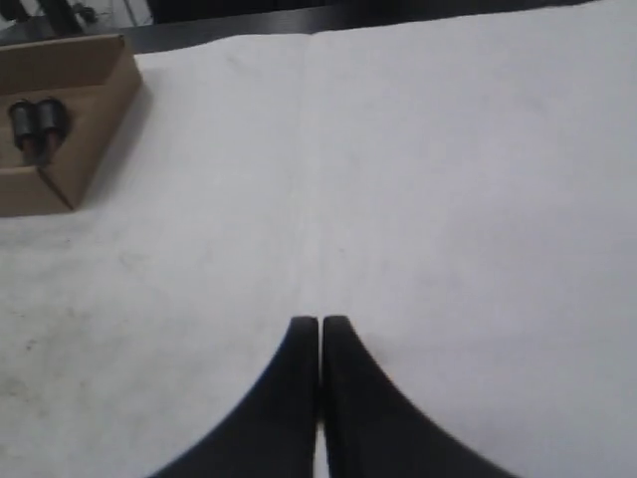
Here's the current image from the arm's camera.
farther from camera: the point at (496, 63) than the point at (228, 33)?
no

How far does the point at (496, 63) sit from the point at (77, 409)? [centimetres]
around 35.1 cm

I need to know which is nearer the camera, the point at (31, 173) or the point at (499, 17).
the point at (31, 173)

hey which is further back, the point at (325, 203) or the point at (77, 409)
the point at (325, 203)

